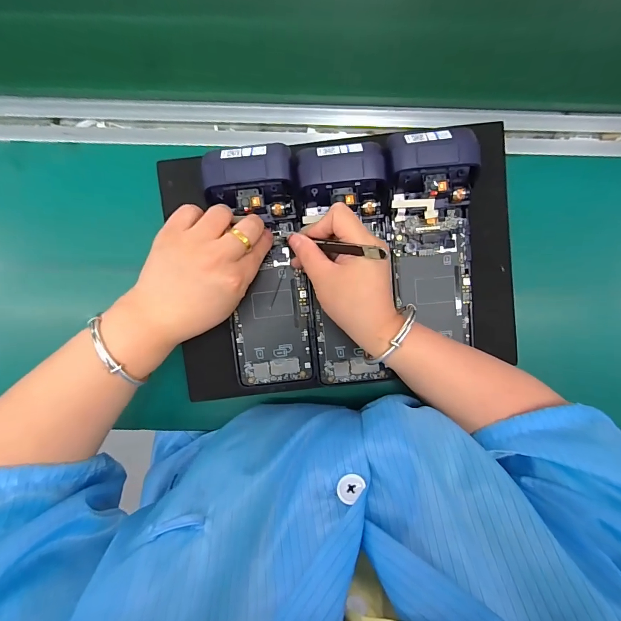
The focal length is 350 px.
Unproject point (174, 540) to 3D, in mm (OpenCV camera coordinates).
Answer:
(-78, 133, 200)

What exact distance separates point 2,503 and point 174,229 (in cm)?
21.2

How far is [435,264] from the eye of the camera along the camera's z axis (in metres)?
0.35

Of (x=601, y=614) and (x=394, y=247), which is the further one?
(x=394, y=247)

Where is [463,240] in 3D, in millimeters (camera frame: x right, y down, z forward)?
(153, -70, 351)

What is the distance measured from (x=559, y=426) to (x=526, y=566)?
0.356 feet

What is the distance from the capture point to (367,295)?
0.920ft

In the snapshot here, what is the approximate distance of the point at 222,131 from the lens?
38.5 cm

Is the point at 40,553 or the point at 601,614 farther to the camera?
the point at 40,553

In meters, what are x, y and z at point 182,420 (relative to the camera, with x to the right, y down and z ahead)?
(-0.153, 0.133, 0.424)

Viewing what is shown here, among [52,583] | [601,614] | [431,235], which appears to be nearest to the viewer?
[601,614]

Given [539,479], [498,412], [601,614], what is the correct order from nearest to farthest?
[601,614] < [539,479] < [498,412]

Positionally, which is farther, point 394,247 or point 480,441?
point 394,247

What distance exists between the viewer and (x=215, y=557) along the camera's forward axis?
0.20 meters

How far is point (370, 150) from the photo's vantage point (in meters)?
0.32

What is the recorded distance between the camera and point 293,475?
24.2cm

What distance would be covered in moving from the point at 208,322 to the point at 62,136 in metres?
0.26

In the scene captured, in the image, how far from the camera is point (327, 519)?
21.8 cm

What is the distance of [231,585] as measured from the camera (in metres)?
0.19

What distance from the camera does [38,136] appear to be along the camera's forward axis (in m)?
0.37

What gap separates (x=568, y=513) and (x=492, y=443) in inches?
2.54

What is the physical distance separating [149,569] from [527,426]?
265 millimetres

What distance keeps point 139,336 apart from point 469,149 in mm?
318
